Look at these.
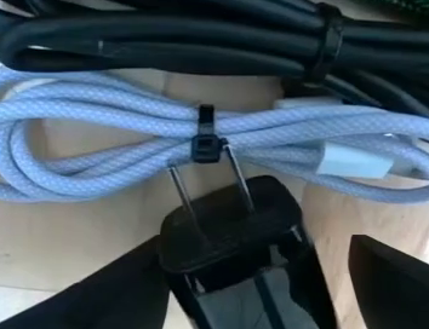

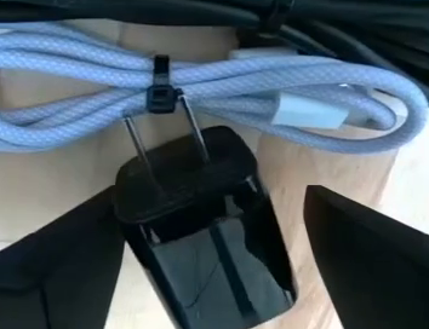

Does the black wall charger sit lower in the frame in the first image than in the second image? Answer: yes
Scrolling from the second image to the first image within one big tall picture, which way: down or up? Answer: up
